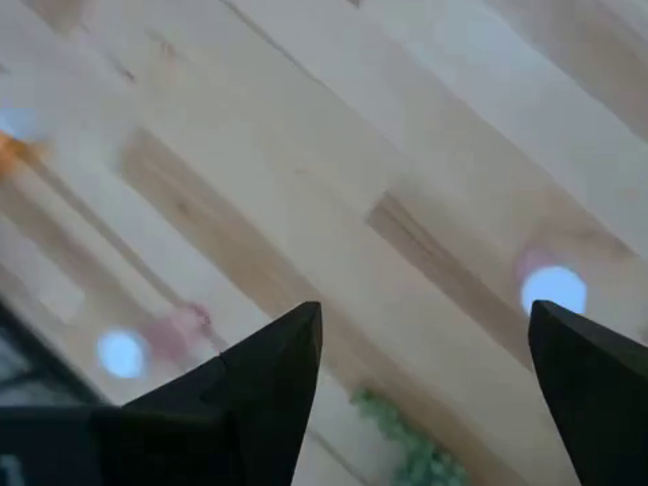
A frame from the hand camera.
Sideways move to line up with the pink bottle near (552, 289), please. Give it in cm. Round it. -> right: 9 cm
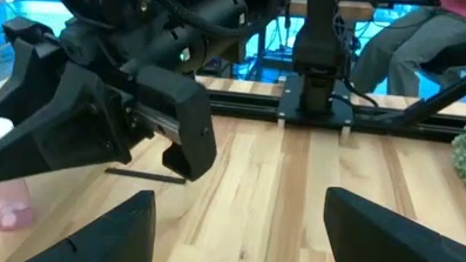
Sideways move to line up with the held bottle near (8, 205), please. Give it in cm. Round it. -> left: 12 cm
